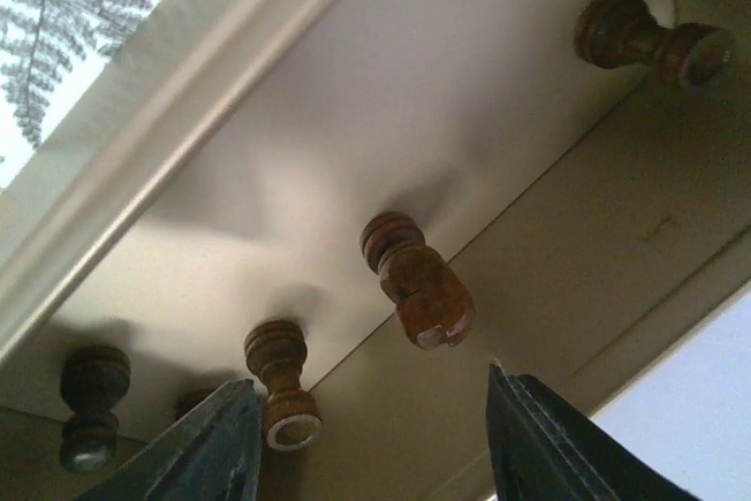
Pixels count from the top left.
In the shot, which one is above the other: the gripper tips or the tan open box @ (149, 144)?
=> The tan open box @ (149, 144)
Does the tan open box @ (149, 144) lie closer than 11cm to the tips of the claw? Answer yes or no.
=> Yes
